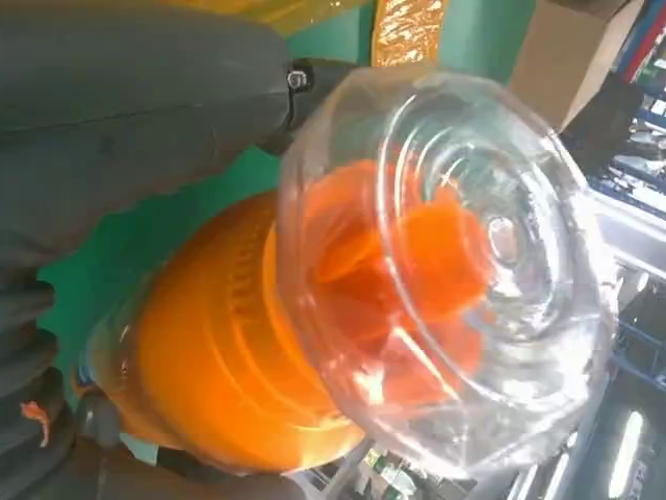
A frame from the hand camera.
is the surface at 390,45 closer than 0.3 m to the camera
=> no
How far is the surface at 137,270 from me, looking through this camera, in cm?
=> 29.1 cm
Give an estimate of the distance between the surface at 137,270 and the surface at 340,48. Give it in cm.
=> 23.9 cm
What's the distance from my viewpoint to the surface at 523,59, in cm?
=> 75.8 cm
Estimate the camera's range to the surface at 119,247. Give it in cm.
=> 27.1 cm
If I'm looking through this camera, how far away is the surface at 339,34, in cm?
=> 36.4 cm
